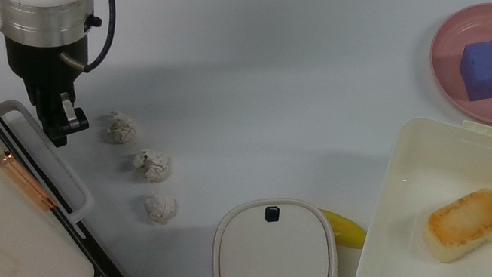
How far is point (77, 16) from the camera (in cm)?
60.3
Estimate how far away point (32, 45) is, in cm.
62.4
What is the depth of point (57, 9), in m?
0.581
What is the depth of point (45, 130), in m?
0.744
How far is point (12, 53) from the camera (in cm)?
63.4
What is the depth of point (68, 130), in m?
0.674
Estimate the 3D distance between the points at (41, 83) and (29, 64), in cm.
2.4
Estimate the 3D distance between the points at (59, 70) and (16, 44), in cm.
4.4
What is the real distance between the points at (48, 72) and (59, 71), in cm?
1.0
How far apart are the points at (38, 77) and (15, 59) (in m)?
0.025
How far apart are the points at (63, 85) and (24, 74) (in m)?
0.036
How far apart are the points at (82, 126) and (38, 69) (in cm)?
7.7
